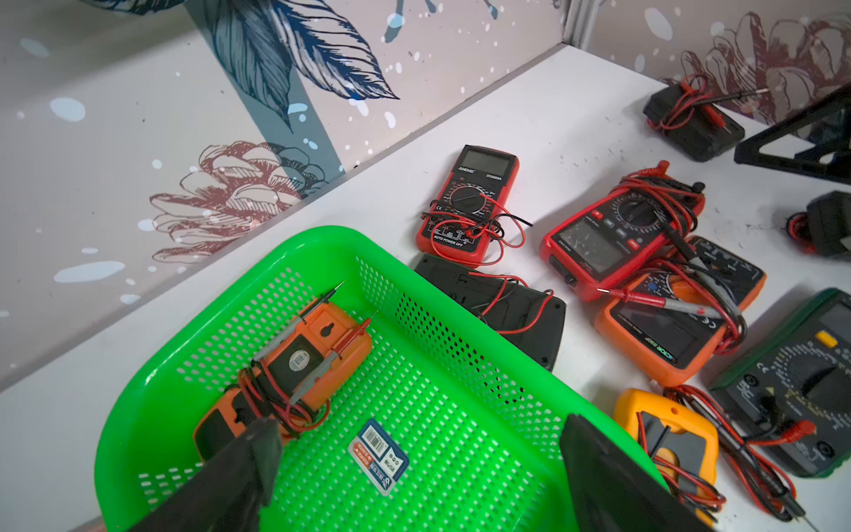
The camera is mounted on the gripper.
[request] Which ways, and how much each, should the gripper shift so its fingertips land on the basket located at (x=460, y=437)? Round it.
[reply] 4 centimetres to the right, 18 centimetres down, 12 centimetres forward.
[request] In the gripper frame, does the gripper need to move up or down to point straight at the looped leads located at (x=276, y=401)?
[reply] Down.
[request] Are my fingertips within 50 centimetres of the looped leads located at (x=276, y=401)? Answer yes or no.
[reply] Yes.
